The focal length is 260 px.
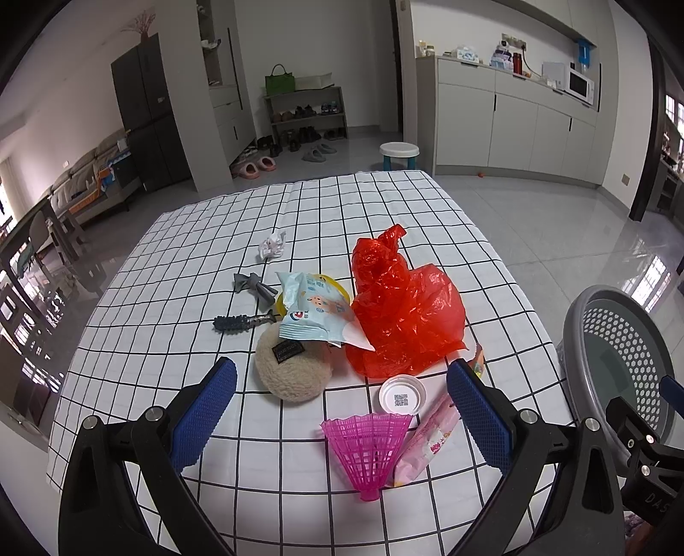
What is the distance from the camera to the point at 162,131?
1789 millimetres

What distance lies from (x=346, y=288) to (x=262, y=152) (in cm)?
254.5

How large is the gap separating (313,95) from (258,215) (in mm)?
2586

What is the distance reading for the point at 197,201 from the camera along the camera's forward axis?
1.75m

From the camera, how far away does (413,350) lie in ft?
0.68

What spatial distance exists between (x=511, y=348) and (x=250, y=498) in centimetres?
27.8

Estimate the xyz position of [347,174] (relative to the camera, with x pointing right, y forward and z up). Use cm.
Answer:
(3.7, 170.4, 77.7)

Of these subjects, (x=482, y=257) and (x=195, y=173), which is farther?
(x=195, y=173)

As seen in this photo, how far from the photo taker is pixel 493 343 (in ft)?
0.76

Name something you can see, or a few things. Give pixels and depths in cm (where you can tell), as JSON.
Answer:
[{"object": "light blue snack wrapper", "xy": [316, 312], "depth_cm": 19.5}, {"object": "grey folded scrap", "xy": [252, 287], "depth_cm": 31.0}, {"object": "red plastic bag", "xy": [402, 308], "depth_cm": 19.7}, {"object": "crumpled white paper", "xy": [272, 246], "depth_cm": 34.5}, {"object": "checked tablecloth", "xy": [180, 265], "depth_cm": 38.0}, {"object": "yellow ring", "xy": [280, 302]}]

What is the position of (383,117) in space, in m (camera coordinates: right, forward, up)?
(0.472, 2.531, 1.935)

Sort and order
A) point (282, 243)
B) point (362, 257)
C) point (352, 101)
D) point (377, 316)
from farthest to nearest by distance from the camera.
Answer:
point (352, 101)
point (282, 243)
point (377, 316)
point (362, 257)

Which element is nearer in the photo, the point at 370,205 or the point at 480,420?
the point at 480,420

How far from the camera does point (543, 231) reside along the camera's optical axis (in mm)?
1087

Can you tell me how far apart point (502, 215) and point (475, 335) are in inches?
50.91

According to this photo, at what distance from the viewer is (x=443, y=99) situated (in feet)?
3.87

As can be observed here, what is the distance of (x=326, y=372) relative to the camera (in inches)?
8.13

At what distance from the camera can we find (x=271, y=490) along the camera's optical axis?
15.6 centimetres
